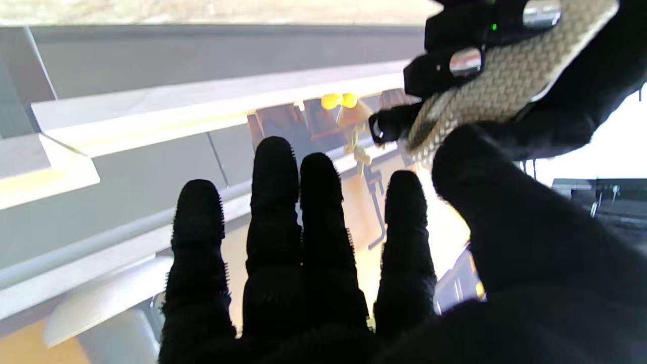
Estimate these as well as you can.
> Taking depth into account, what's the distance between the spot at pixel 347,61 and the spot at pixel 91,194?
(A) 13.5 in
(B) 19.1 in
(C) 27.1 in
B
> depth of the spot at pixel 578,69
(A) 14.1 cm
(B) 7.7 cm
A
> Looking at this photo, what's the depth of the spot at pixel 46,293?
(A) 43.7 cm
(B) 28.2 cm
B
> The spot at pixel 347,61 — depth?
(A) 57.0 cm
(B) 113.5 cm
A
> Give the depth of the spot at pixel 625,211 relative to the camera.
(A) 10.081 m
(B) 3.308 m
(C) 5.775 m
B
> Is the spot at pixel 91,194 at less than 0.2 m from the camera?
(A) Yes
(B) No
B
